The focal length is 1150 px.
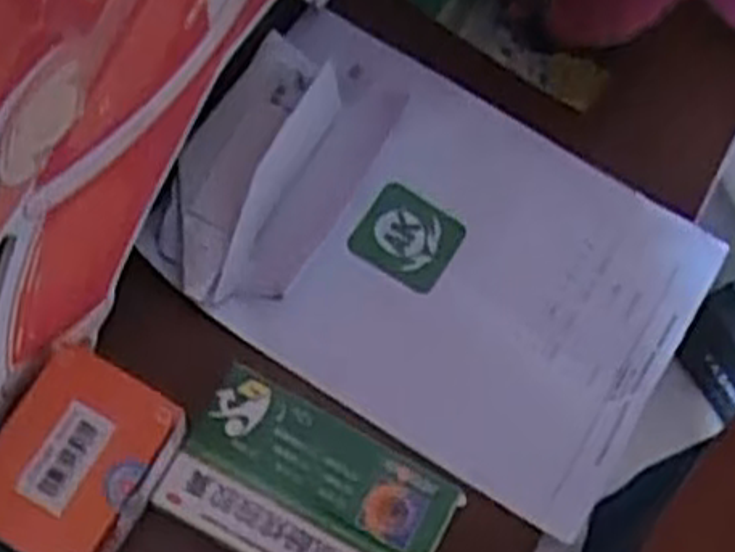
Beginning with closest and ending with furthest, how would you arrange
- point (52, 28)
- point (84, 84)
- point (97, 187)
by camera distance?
point (52, 28) → point (84, 84) → point (97, 187)

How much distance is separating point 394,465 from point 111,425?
152 mm

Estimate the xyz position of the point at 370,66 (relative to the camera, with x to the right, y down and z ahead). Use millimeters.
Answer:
(2, -127, 700)

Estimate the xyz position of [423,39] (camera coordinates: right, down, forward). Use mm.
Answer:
(35, -149, 727)

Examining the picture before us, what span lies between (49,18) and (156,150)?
13.1 centimetres

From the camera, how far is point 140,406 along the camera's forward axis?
55.5 cm

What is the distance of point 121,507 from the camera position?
1.790 feet

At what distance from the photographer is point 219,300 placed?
0.637 metres

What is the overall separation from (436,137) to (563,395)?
0.166 m

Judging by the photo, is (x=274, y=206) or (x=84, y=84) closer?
(x=84, y=84)

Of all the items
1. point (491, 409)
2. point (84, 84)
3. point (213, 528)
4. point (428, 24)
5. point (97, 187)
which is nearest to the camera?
point (84, 84)

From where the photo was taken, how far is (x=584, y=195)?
68.5cm

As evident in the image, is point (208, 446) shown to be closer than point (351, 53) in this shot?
Yes

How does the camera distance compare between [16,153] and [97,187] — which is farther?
[97,187]

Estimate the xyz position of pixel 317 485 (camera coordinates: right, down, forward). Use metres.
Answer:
(-0.026, 0.108, 0.598)

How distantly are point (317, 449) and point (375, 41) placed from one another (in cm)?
26.8

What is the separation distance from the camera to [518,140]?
2.268ft

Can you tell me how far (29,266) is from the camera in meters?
0.507

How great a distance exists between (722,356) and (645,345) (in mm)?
608

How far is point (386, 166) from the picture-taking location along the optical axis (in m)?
0.668

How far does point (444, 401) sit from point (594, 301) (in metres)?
0.105

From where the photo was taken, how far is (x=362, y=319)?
645 millimetres

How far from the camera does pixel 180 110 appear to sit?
52.9 cm
